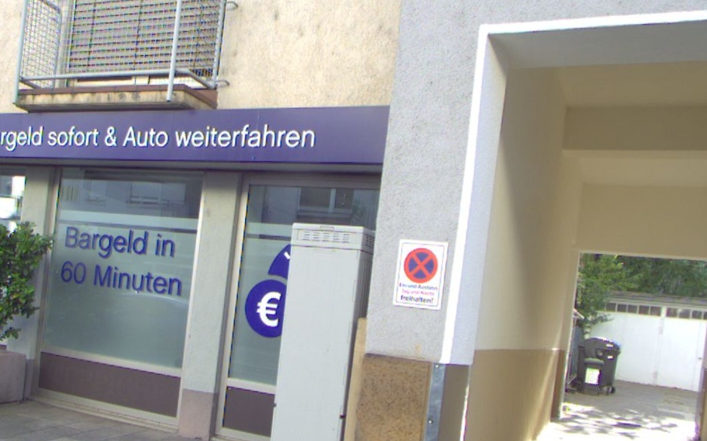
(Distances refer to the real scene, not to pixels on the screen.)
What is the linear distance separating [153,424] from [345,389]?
2.89 m

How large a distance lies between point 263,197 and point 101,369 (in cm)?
234

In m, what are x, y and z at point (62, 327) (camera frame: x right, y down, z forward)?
(-3.16, 1.10, 7.69)

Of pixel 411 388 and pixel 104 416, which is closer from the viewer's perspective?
pixel 411 388

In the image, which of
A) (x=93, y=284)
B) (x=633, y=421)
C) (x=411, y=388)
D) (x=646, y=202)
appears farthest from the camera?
(x=633, y=421)

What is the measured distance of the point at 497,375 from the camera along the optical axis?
6.40 m

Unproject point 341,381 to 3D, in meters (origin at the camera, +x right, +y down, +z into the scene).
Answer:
(-0.08, 1.01, 4.85)

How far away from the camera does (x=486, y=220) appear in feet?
16.2

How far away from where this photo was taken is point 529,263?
782 centimetres

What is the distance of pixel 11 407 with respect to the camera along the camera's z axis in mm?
6907

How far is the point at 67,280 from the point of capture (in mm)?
7612

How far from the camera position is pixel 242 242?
270 inches

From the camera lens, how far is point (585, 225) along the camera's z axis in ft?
47.7

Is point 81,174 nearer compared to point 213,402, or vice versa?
point 213,402

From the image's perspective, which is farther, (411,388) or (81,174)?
(81,174)

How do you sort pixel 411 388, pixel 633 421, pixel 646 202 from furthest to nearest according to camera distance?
pixel 633 421
pixel 646 202
pixel 411 388

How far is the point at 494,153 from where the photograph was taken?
500 cm

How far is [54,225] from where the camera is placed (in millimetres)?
7597

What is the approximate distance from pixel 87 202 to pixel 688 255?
1043 cm

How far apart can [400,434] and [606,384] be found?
17.8m

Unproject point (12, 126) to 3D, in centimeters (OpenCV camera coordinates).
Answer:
(-341, -93, 719)

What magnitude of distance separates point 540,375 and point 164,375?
17.5 feet

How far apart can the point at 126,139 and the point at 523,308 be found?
418 centimetres
